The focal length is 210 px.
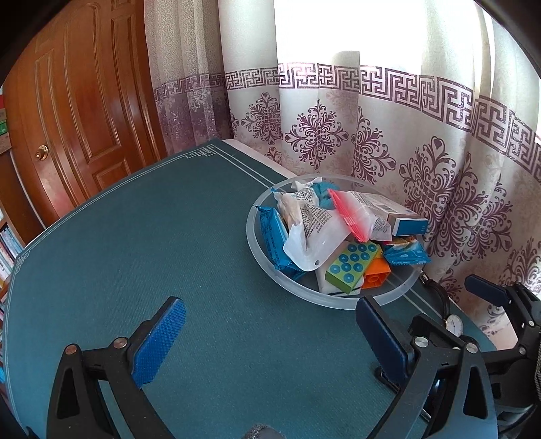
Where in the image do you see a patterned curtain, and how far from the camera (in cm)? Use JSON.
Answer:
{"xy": [406, 135], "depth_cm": 21.4}

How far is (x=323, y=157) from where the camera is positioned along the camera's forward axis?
40.4 cm

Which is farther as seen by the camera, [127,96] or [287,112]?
[127,96]

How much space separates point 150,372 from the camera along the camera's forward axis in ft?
0.208

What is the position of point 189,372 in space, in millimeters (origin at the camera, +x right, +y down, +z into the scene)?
(-79, 130, 158)

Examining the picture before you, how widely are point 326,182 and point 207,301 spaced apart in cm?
22.8

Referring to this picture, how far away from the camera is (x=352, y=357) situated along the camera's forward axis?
0.537 ft

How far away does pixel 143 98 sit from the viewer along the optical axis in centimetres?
65.3

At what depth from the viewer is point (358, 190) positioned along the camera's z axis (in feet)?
1.016

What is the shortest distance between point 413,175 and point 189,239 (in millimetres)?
322

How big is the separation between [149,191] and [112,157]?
65.5cm

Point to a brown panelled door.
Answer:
[85, 101]

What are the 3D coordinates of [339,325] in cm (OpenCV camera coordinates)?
(6.8, 8.8, 18.9)

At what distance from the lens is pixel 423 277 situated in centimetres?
21.4

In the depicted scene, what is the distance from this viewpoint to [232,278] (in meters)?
0.234

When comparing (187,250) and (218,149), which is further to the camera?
(218,149)

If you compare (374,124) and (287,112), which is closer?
(374,124)

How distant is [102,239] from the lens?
11.21 inches

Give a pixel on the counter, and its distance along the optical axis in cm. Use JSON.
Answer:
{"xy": [169, 243], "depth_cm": 27.4}

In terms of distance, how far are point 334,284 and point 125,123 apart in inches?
40.91
